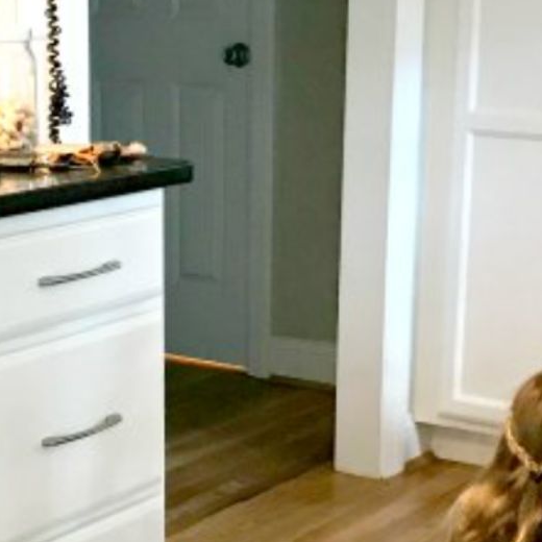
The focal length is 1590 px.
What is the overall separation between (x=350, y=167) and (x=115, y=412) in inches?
58.3

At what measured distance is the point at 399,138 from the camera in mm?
3739

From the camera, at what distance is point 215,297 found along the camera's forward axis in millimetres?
4891

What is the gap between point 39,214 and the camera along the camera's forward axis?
88.4 inches

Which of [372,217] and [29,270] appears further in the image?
[372,217]

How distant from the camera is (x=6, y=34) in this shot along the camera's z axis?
292cm

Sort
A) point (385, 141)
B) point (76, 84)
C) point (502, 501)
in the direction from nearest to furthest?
point (502, 501) < point (76, 84) < point (385, 141)

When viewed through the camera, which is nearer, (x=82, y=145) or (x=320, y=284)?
(x=82, y=145)

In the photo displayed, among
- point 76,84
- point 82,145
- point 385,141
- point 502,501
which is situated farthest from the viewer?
point 385,141

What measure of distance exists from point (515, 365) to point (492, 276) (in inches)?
8.7

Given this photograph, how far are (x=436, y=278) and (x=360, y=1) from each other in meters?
0.69

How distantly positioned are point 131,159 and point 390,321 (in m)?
1.44

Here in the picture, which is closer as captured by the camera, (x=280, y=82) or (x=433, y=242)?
(x=433, y=242)

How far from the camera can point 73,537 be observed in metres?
2.40

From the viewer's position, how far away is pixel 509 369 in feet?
12.5

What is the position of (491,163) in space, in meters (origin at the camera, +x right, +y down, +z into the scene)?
(0.52, -0.25, 3.75)

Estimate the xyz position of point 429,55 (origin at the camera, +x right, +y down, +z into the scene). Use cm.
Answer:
(38, -51, 378)

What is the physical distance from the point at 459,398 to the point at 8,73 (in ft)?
4.89

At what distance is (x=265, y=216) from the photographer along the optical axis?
15.6 ft

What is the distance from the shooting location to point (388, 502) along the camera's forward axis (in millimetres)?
3696

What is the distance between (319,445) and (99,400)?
1791mm

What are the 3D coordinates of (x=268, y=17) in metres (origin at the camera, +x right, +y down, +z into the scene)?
(-0.01, -0.74, 4.65)

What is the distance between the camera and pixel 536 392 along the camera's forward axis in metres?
2.11
